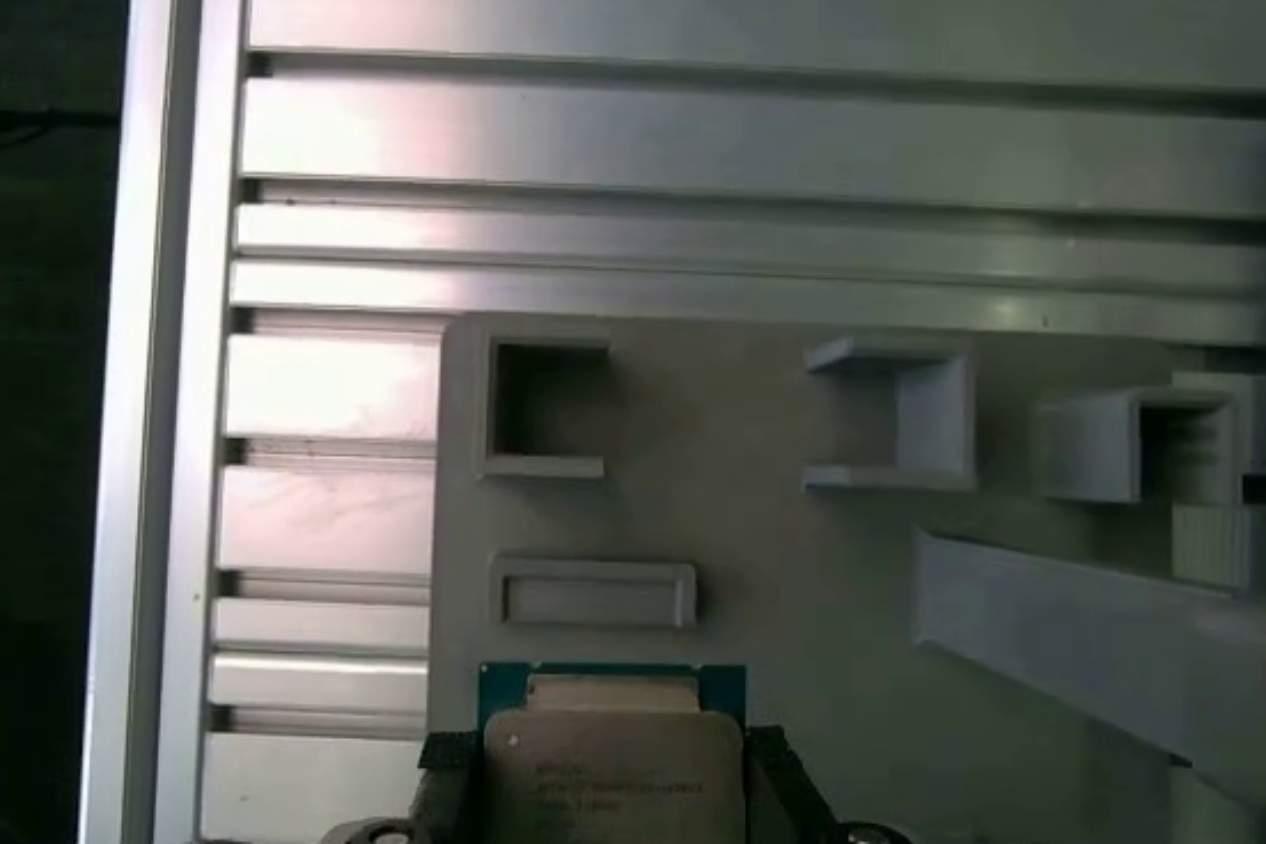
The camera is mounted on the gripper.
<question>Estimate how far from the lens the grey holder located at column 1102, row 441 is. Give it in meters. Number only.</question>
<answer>0.239</answer>
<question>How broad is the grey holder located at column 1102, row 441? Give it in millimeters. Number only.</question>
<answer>29</answer>
